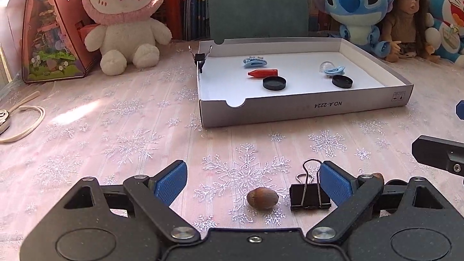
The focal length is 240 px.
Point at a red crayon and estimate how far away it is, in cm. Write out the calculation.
Pixel: (262, 73)
Edges: (247, 74), (277, 72)
Span in pixels = √((277 - 247)² + (74 - 72)²) = 30 px
Physical span ≈ 4.6 cm
Distance from the camera = focal length · physical span / span in pixels = 240 · 4.6 / 30 = 36.8 cm
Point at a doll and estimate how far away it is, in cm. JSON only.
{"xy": [403, 27], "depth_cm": 49.7}
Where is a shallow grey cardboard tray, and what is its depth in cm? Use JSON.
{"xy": [396, 92], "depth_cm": 29.4}
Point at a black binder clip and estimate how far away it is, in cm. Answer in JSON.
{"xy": [308, 195], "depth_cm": 17.8}
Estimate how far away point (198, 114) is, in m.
0.282
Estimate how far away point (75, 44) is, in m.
0.353
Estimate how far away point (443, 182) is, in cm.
18.8
